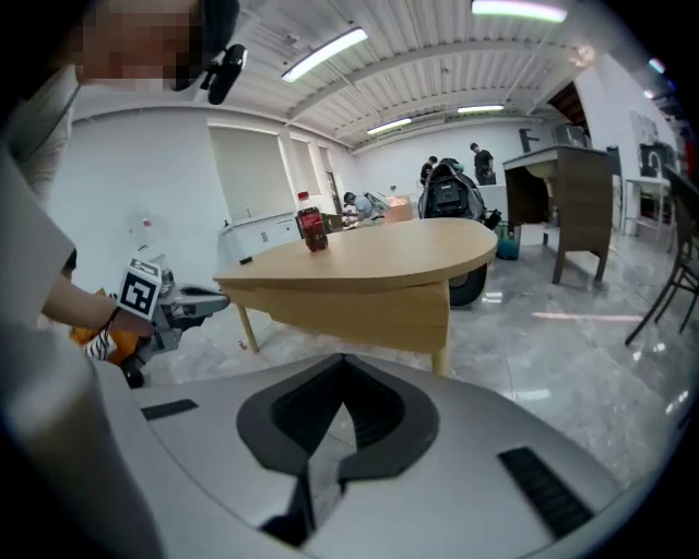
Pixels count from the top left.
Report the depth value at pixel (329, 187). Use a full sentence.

Looking through the camera, pixel (329, 187) is about 4.12 m away.

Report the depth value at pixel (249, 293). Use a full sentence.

Looking through the camera, pixel (249, 293) is about 0.45 m away.

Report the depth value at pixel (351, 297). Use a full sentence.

Looking through the camera, pixel (351, 297) is about 0.23 m away.

